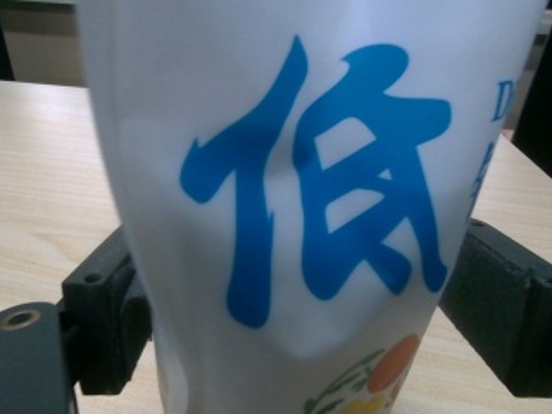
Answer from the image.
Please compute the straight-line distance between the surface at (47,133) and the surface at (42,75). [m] Approximately 1.645 metres
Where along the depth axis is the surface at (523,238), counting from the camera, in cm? Approximately 24.2 centimetres
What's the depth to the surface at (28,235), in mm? Approximately 219 millimetres
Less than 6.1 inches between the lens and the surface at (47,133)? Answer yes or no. No
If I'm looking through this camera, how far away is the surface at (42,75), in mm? Approximately 1674 millimetres
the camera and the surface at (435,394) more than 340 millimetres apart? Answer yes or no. No
